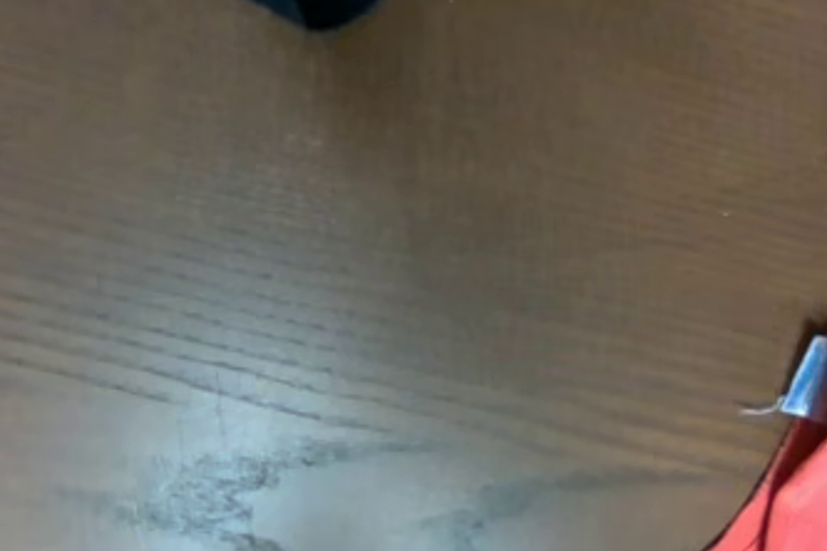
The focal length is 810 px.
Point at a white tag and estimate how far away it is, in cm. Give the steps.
Pixel: (810, 400)
Opposite edges: (790, 414), (810, 340)
Span in pixels = √((810 - 790)² + (414 - 340)²) = 77 px
True span ≈ 3.0 cm
Depth = focal length · true span / span in pixels = 810 · 3.0 / 77 = 31.6 cm
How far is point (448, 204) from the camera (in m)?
0.273
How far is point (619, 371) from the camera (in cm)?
29.7
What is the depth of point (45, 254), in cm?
25.3
